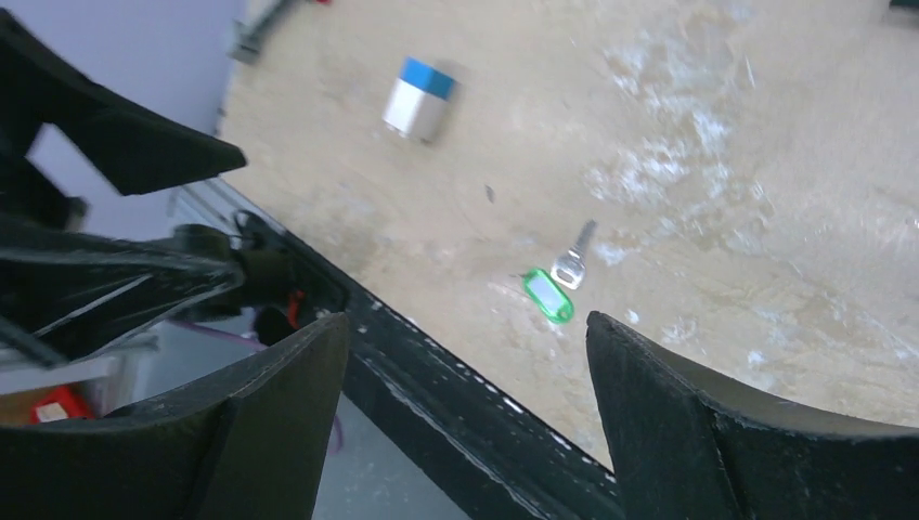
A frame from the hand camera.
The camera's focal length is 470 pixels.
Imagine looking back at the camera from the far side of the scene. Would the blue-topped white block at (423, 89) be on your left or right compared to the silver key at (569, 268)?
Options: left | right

right

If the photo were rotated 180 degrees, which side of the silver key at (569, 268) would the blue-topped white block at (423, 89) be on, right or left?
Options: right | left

right

